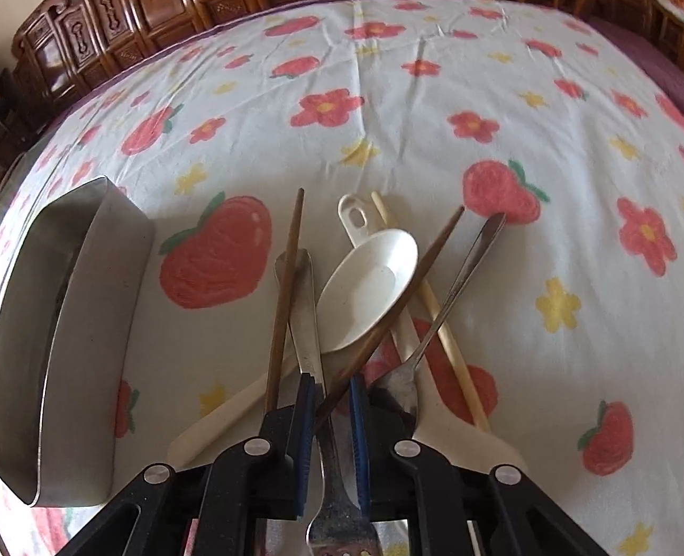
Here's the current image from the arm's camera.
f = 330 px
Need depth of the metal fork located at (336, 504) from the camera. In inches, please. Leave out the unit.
3.9
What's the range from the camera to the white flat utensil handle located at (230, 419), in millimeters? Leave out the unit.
131
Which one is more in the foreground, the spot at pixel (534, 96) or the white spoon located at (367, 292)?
white spoon located at (367, 292)
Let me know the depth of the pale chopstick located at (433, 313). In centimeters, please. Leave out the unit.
14.0
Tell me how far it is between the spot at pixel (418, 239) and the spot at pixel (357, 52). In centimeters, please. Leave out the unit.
23.8
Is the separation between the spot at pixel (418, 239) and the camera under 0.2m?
Yes.
